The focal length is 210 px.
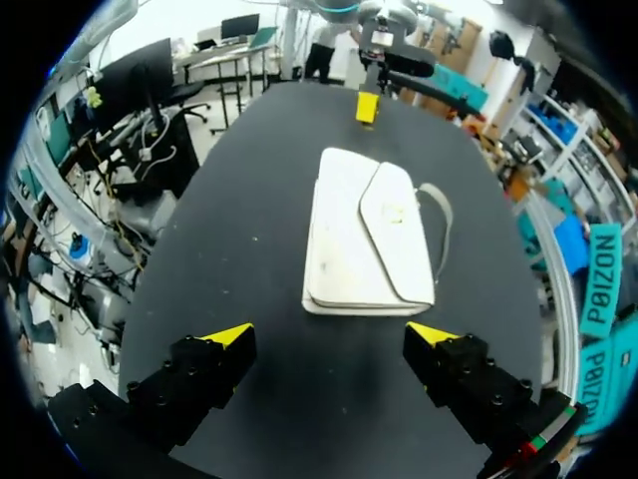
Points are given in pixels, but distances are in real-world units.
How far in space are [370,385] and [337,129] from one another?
0.45 meters

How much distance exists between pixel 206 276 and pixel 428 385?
23.5 centimetres

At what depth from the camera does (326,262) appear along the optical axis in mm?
184

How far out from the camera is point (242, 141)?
13.45 inches

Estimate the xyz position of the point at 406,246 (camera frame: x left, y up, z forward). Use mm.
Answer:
(-79, 1, 208)

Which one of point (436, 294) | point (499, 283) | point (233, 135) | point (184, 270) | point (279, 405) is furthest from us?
point (233, 135)

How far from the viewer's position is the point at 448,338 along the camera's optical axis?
0.269 feet

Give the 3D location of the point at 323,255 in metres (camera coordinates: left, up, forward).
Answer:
(0.006, -0.007, 0.186)

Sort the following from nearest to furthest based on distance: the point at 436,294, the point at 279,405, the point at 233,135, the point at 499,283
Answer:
the point at 279,405 → the point at 436,294 → the point at 499,283 → the point at 233,135

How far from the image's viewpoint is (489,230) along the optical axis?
33.0 cm

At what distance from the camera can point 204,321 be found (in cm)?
18.9

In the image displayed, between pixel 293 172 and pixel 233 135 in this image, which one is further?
pixel 233 135

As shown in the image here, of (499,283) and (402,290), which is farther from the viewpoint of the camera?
(499,283)

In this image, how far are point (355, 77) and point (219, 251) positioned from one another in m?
3.01

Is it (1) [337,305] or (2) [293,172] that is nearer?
(1) [337,305]

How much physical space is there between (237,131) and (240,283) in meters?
0.33

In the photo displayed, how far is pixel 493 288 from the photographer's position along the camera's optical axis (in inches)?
10.48

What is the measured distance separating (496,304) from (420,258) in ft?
0.65

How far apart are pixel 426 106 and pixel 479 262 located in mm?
3102

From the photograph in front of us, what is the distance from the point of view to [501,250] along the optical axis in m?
0.31

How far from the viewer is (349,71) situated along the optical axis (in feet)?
6.81

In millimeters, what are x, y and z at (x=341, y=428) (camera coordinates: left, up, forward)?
(-12, -184, 158)

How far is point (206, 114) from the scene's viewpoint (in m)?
1.75
